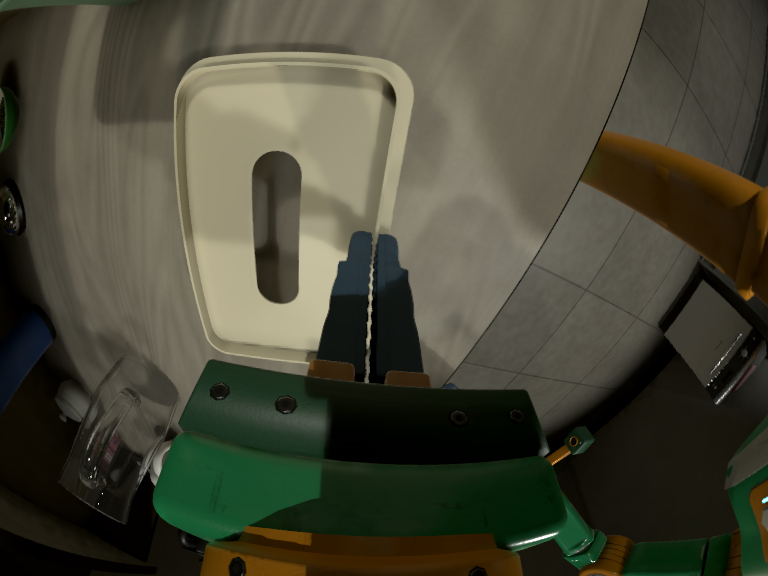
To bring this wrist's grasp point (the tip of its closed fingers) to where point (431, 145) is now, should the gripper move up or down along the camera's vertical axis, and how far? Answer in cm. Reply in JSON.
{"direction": "up", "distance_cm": 7.0}

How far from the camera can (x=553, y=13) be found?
11.4cm

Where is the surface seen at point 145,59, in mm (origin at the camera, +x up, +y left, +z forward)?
(173, 180, 118)

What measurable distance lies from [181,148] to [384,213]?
0.399ft

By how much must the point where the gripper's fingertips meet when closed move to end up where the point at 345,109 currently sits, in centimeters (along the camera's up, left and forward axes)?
(6.3, 1.3, -4.2)

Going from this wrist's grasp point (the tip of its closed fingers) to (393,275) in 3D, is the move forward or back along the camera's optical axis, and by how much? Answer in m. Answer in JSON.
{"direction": "back", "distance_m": 0.042}

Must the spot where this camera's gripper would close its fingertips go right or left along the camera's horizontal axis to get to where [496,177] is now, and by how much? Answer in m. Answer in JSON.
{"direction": "right", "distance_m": 0.086}

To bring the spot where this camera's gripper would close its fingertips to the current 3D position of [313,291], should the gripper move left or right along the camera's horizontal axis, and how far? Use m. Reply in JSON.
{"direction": "left", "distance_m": 0.039}

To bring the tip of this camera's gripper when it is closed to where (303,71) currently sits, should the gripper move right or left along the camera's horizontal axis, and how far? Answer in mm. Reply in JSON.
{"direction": "left", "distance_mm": 33}

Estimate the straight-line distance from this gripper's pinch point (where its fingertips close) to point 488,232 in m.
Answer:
0.099

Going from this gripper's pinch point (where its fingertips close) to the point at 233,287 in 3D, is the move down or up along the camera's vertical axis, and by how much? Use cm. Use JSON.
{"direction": "down", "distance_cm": 2.4}

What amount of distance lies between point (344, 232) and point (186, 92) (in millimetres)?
123

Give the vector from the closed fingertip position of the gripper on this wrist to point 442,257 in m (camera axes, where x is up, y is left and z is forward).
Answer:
(0.000, -0.051, 0.056)

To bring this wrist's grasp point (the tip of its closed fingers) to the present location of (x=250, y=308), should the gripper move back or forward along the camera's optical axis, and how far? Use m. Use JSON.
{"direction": "forward", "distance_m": 0.020}

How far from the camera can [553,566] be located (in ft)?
3.869

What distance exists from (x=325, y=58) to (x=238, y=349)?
0.200 meters

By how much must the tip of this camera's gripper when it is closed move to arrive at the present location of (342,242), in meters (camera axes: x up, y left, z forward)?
(0.002, 0.017, -0.001)

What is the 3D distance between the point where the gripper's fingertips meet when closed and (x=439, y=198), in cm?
6.7

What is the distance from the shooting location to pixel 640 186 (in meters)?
0.353

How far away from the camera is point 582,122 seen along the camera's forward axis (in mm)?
159
